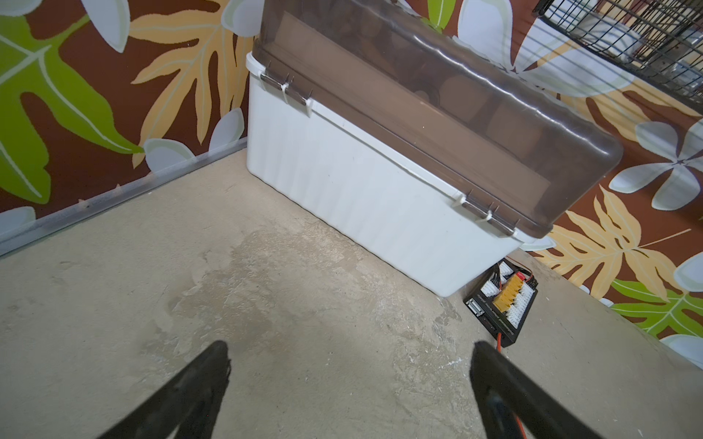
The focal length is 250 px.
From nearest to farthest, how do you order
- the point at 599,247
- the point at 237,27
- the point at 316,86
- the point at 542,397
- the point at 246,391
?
the point at 542,397, the point at 246,391, the point at 316,86, the point at 237,27, the point at 599,247

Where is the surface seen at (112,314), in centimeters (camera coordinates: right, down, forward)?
(-17.7, 6.8, 18.4)

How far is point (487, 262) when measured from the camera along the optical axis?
254 mm

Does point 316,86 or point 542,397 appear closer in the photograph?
point 542,397

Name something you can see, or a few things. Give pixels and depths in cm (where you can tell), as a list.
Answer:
- brown see-through lid (417,110)
- black connector board (501,304): 32.7 cm

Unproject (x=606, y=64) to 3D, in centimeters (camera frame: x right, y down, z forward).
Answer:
(37.1, -20.6, 35.4)

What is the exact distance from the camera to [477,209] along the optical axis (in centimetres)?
21.6

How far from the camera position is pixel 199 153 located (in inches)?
14.72

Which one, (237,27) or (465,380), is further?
(237,27)

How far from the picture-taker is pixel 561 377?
1.025 feet

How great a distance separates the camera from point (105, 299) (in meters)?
0.187

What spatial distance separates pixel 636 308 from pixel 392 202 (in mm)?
607

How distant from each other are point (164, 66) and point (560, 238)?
686mm

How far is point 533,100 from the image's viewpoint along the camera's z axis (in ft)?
0.595

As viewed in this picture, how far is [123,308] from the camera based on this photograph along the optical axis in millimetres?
188

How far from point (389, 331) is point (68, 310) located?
0.262 metres

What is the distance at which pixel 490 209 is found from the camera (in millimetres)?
218

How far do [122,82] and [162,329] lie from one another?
222mm
